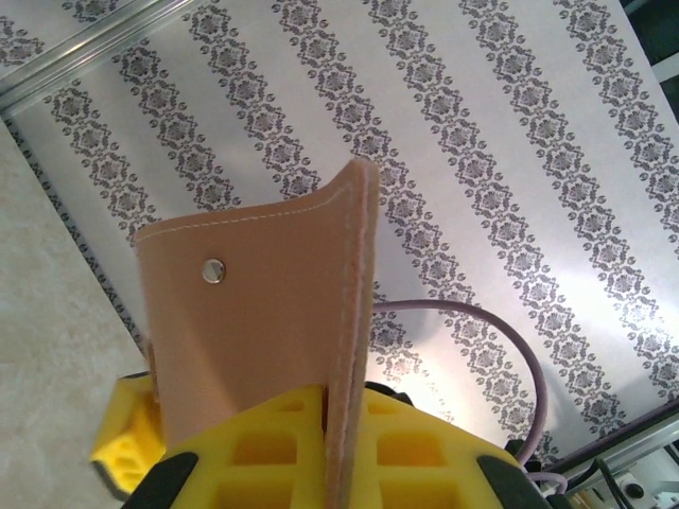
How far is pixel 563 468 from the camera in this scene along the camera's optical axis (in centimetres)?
73.4

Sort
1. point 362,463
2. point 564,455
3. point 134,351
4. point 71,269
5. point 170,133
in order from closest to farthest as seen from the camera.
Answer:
point 362,463 → point 71,269 → point 134,351 → point 170,133 → point 564,455

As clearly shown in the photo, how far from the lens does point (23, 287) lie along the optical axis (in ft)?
1.585

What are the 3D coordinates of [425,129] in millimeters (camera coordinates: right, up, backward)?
(155, 213, -691)

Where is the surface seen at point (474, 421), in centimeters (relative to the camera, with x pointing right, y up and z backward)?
(25.2, -29.0, -73.5)

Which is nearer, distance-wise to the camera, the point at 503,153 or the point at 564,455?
the point at 503,153

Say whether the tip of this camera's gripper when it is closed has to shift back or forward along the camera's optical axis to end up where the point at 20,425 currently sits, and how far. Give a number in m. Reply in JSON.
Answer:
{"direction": "forward", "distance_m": 0.297}

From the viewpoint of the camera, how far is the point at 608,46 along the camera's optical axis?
2.246 feet

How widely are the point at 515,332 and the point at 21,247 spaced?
745 millimetres

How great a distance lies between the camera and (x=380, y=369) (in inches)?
28.56

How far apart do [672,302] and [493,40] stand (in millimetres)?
546

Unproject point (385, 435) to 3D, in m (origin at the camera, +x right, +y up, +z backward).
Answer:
(0.009, -0.030, -0.071)

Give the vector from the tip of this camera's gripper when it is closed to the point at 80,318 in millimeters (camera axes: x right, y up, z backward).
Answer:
(-335, -46, -454)

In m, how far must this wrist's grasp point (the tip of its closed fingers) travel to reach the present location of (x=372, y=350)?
0.645

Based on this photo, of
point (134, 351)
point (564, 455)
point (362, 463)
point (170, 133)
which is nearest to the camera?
point (362, 463)

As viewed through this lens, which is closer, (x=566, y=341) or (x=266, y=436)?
(x=266, y=436)

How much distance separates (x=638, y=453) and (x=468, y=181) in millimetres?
559

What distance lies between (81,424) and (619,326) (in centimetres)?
82.5

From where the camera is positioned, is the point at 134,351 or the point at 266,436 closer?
the point at 266,436

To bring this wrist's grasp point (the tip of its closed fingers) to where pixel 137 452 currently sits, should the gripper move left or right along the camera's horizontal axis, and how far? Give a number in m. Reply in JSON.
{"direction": "left", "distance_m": 0.080}

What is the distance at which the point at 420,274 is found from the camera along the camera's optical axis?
710 millimetres

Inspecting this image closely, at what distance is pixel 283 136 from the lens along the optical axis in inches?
27.23

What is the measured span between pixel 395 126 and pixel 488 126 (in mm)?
156

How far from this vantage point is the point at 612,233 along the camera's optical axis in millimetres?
707

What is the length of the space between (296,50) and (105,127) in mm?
343

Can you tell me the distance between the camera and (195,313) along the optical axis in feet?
0.442

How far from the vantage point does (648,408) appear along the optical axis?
2.416 feet
